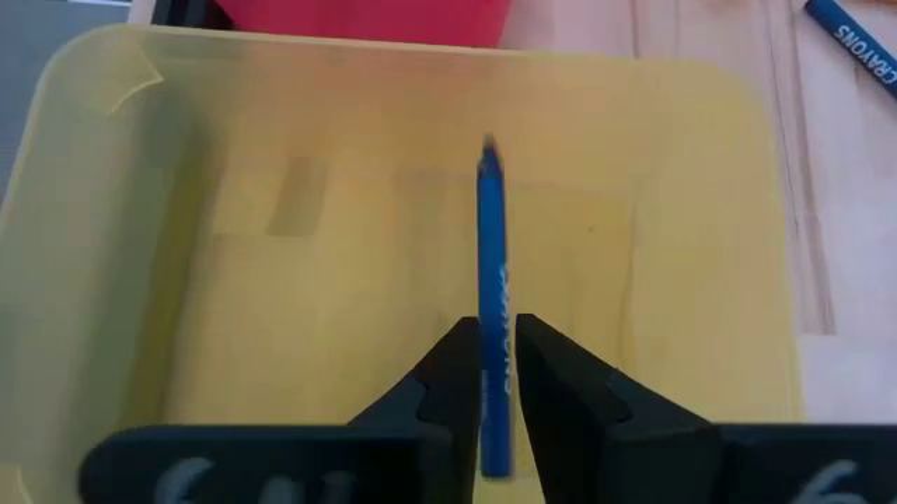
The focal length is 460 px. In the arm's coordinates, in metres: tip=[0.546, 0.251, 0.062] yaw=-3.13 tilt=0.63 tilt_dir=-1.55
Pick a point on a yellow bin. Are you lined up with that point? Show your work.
Yellow bin: pixel (238, 224)
Where the gripper would land, going straight down: (482, 352)
Error right in the picture ≈ -0.092 m
Error up in the picture ≈ 0.047 m
Picture right, in the arm's axes = (cos(yaw), sin(yaw)) = (cos(-3.13), sin(-3.13)) = (-1.000, -0.012)
Picture up, in the arm's axes = (-sin(yaw), cos(yaw)) = (0.012, -1.000)
Move = error right × picture right + error up × picture up = -0.092 × (-1.000, -0.012) + 0.047 × (0.012, -1.000) = (0.093, -0.046) m
Goal = tip + move = (0.546, 0.251) + (0.093, -0.046) = (0.639, 0.205) m
Distance to move = √(0.093² + (-0.046)²) = 0.104 m
Lined up (within 0.02 m)? 0.104 ≥ 0.02, so no
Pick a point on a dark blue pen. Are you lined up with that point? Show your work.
Dark blue pen: pixel (864, 48)
Where the gripper would land, going straight down: (482, 352)
Error right in the picture ≈ 0.164 m
Error up in the picture ≈ 0.128 m
Picture right, in the arm's axes = (cos(yaw), sin(yaw)) = (cos(-3.13), sin(-3.13)) = (-1.000, -0.012)
Picture up, in the arm's axes = (-sin(yaw), cos(yaw)) = (0.012, -1.000)
Move = error right × picture right + error up × picture up = 0.164 × (-1.000, -0.012) + 0.128 × (0.012, -1.000) = (-0.162, -0.130) m
Goal = tip + move = (0.546, 0.251) + (-0.162, -0.130) = (0.384, 0.121) m
Distance to move = √((-0.162)² + (-0.130)²) = 0.208 m
Lined up (within 0.02 m)? 0.208 ≥ 0.02, so no
